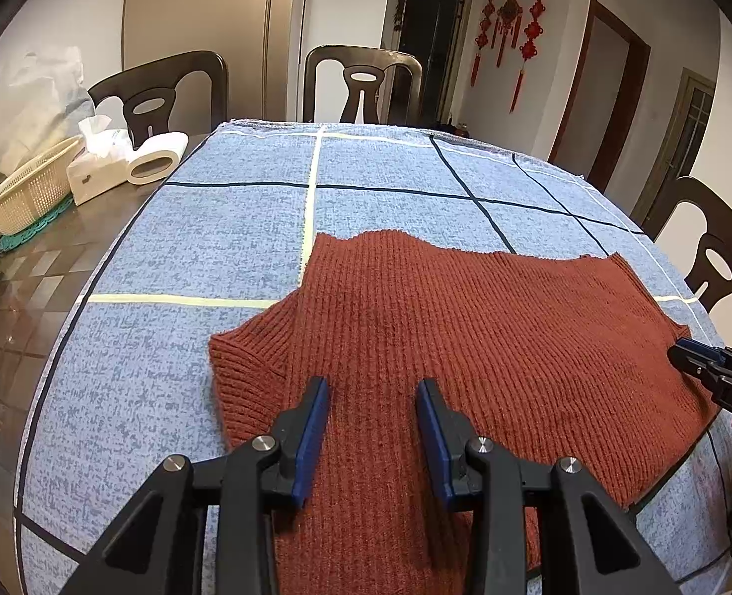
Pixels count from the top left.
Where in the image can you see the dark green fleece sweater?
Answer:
I can't see the dark green fleece sweater here.
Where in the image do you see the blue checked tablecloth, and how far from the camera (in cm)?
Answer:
(x=186, y=242), 19.6 cm
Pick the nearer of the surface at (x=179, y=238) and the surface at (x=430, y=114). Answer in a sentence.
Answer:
The nearer one is the surface at (x=179, y=238).
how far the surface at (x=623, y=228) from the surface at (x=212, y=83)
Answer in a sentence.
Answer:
I get 85.4 cm.
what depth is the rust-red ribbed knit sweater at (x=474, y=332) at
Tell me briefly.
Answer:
Looks like 15.1 cm.
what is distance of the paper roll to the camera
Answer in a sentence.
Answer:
I'd estimate 29.5 cm.
